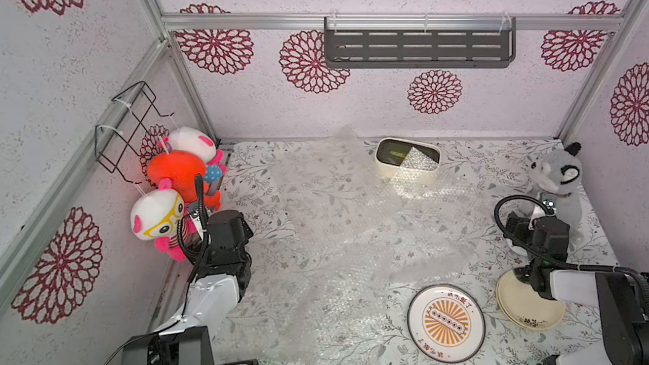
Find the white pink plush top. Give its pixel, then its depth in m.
(186, 139), 0.959 m
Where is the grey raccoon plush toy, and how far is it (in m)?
(555, 177), 0.895 m
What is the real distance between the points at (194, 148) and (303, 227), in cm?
35.4
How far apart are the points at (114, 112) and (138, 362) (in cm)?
56.7
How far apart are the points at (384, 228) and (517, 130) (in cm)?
60.8
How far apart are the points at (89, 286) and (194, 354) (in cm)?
46.9
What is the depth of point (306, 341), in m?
0.82
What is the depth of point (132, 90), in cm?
82.4
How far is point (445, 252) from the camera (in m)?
0.97
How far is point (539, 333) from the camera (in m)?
0.84
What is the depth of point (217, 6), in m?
0.93
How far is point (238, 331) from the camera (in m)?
0.84
